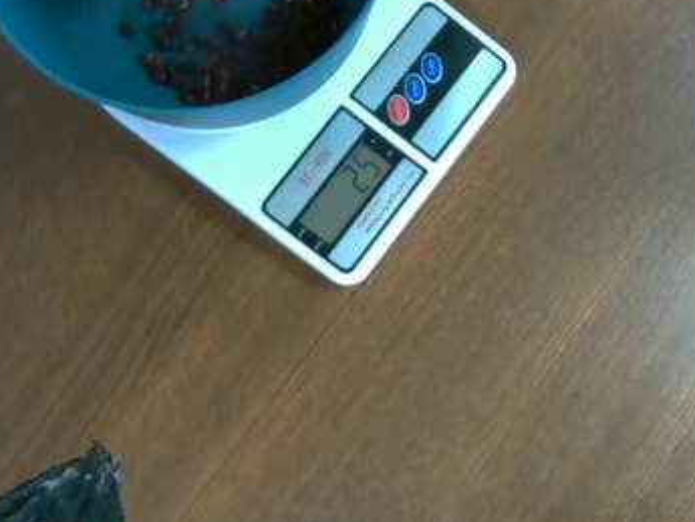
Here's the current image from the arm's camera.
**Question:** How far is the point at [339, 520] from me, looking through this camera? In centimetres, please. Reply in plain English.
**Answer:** The estimated depth of the point at [339, 520] from the camera is 32.6 centimetres.

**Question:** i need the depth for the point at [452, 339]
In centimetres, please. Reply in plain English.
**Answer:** From where the picture was taken, the point at [452, 339] is about 33.5 centimetres away.

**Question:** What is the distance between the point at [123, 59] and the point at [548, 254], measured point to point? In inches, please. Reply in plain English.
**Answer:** Measured point to point, the point at [123, 59] and the point at [548, 254] are 9.2 inches apart.

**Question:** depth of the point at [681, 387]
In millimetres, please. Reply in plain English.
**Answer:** In this image, the depth of the point at [681, 387] is roughly 321 millimetres.

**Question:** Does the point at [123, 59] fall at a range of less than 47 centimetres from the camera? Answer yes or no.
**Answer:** Yes

